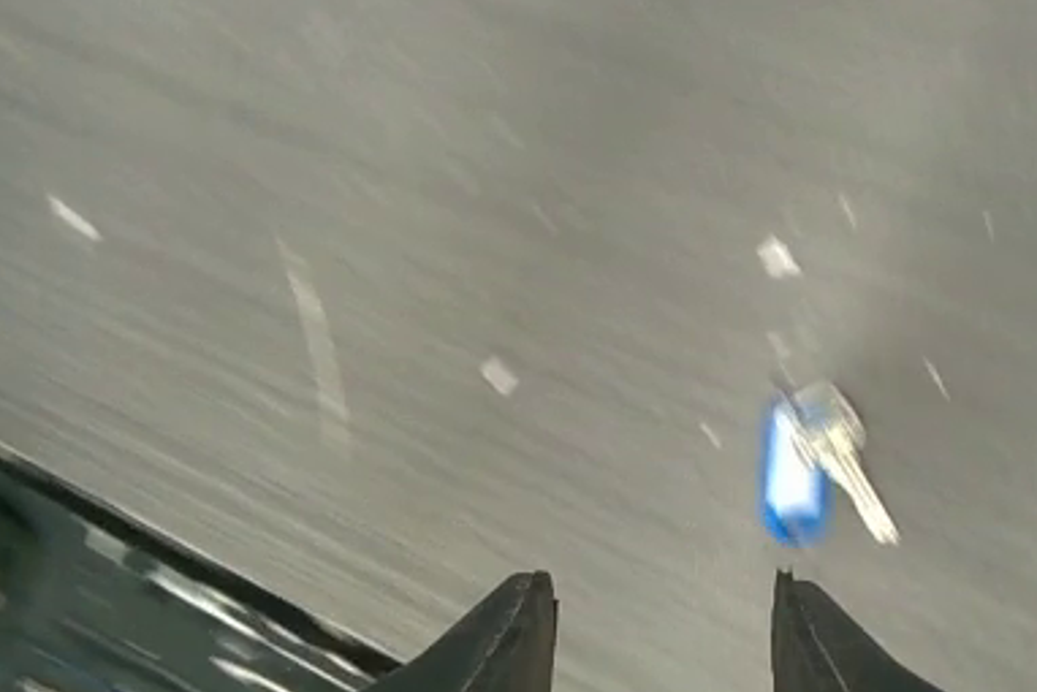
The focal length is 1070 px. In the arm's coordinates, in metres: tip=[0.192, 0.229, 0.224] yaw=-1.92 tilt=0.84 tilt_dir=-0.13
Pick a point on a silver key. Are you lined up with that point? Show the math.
Silver key: at (832, 432)
Where the gripper would land if it went straight down: (822, 486)
Gap right in the picture: about 0.003 m
Gap up in the picture: about 0.018 m
Picture right, in the arm's axes = (cos(yaw), sin(yaw)) = (cos(-1.92), sin(-1.92)) = (-0.342, -0.940)
Picture up, in the arm's axes = (-sin(yaw), cos(yaw)) = (0.940, -0.342)
Move = gap right * picture right + gap up * picture up = 0.003 * (-0.342, -0.940) + 0.018 * (0.940, -0.342) = (0.016, -0.009) m
New position = tip + move = (0.192, 0.229) + (0.016, -0.009) = (0.208, 0.220) m
Distance to move = sqrt(0.016^2 + (-0.009)^2) = 0.018 m
Lined up (within 0.02 m)? 0.018 < 0.02, so yes
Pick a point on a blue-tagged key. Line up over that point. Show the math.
Blue-tagged key: at (794, 487)
Where the gripper would land if it went straight down: (822, 486)
Gap right in the picture: about -0.009 m
Gap up in the picture: about 0.000 m
Picture right, in the arm's axes = (cos(yaw), sin(yaw)) = (cos(-1.92), sin(-1.92)) = (-0.342, -0.940)
Picture up, in the arm's axes = (-sin(yaw), cos(yaw)) = (0.940, -0.342)
Move = gap right * picture right + gap up * picture up = -0.009 * (-0.342, -0.940) + 0.000 * (0.940, -0.342) = (0.003, 0.008) m
New position = tip + move = (0.192, 0.229) + (0.003, 0.008) = (0.195, 0.237) m
Distance to move = sqrt(0.003^2 + 0.008^2) = 0.009 m
Lined up to begin with (within 0.02 m)? 0.009 < 0.02, so yes
